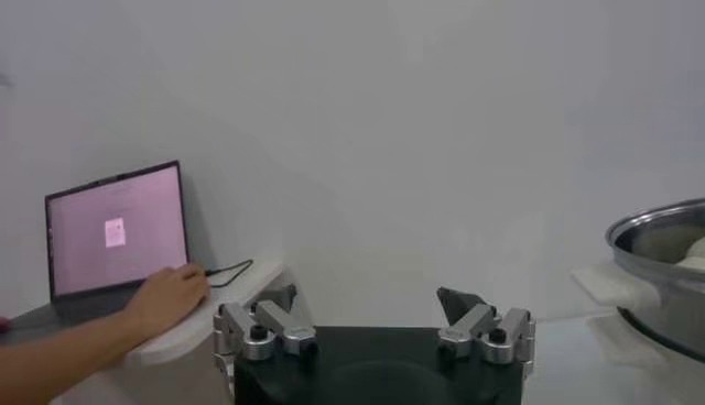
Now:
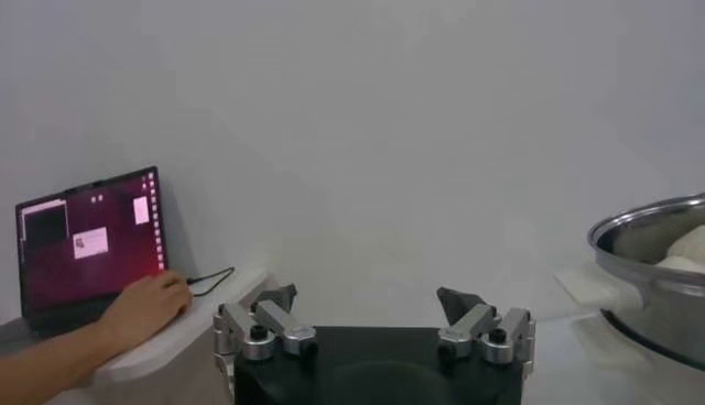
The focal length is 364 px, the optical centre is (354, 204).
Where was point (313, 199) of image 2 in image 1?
[330, 194]
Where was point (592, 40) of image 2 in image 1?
[614, 37]
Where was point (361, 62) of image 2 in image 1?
[380, 59]
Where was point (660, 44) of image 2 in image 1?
[686, 42]
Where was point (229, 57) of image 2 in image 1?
[250, 54]
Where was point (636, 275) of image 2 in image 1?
[654, 274]
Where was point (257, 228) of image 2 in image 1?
[275, 222]
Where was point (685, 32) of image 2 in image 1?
out of view
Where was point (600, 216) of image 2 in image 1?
[617, 217]
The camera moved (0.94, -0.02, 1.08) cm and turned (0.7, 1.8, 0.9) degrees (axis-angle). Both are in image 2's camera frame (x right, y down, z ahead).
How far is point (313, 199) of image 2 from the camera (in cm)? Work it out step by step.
Match in image 1: (330, 194)
Lens distortion: small
Corrected for the turn = (330, 194) rotated by (-0.7, -1.8, -0.9) degrees = (318, 199)
Shift in x = 318 - 313 = 5 px, too small to triangulate
Depth by eye ≈ 69.4 cm
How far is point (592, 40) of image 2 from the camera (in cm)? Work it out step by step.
Match in image 1: (614, 37)
Lens distortion: small
Corrected for the turn = (614, 37) rotated by (-0.7, -1.8, -0.9) degrees = (593, 42)
Shift in y = 42 - 40 = 2 px, too small to triangulate
Depth by eye ≈ 58.6 cm
